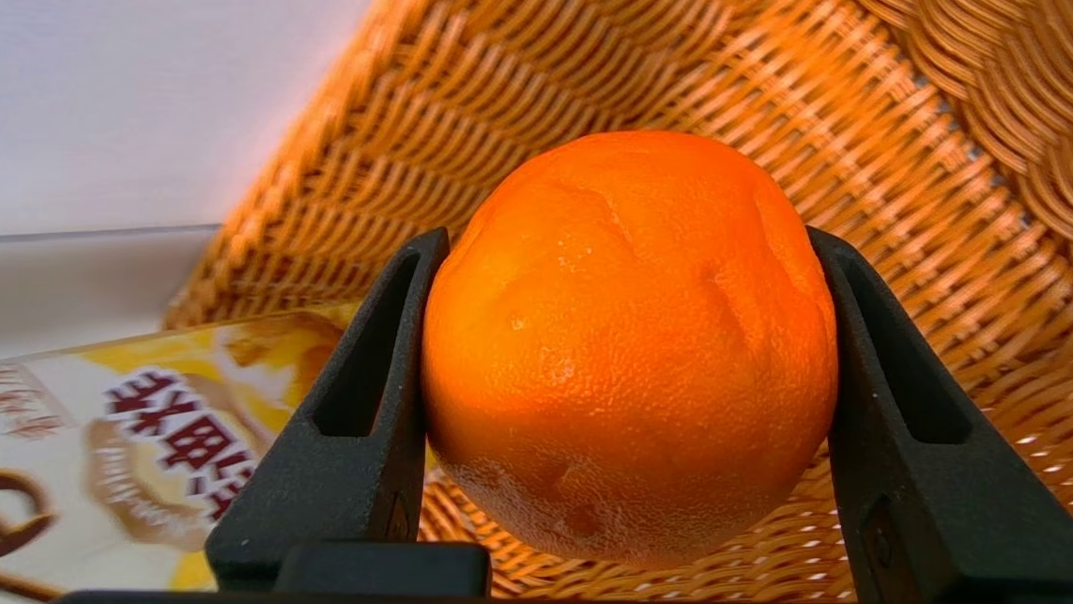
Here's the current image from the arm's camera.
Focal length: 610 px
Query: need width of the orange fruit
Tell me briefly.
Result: Edge to edge, the orange fruit spans 60 mm.
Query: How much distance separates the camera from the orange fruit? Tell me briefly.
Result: The camera is separated from the orange fruit by 76 mm.
